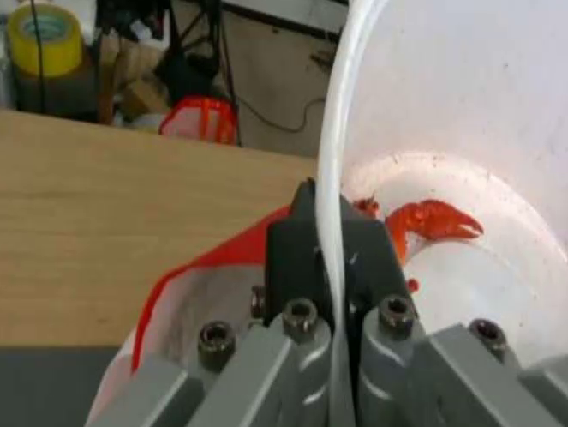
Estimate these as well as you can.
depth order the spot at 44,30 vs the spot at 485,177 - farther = spot at 44,30
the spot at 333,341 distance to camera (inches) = 4.3
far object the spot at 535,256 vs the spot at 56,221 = spot at 56,221
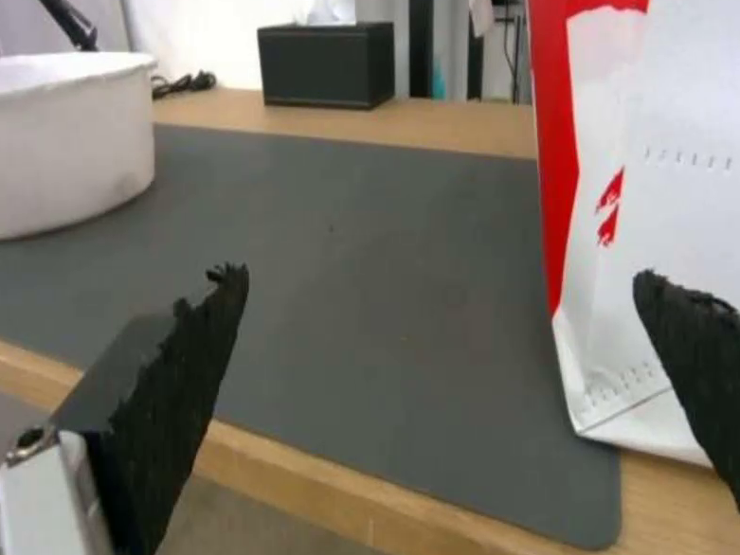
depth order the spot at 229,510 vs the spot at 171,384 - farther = spot at 229,510
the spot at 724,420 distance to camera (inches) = 3.5
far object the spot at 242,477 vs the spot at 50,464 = spot at 242,477
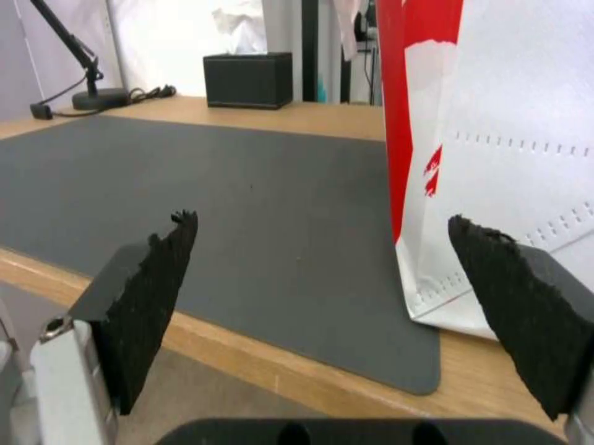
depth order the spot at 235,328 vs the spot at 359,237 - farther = spot at 359,237
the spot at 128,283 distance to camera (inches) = 3.2
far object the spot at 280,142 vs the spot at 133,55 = spot at 133,55
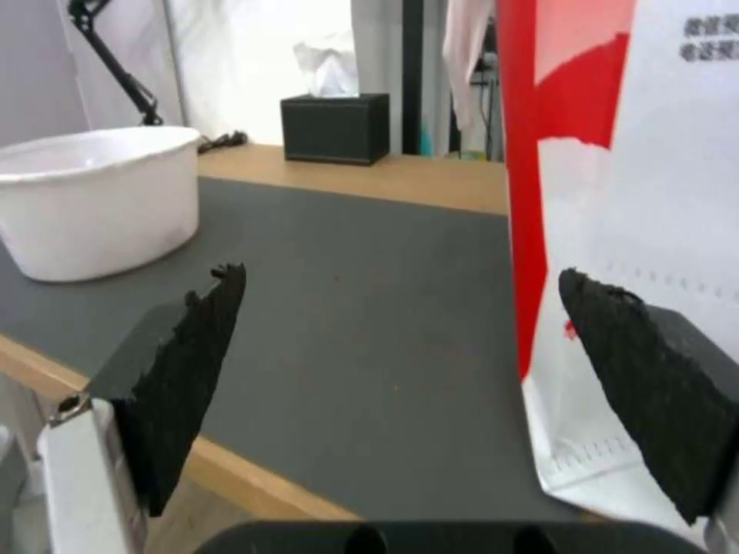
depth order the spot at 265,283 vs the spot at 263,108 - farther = spot at 263,108
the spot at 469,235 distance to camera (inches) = 18.7
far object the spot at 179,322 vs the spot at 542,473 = spot at 542,473
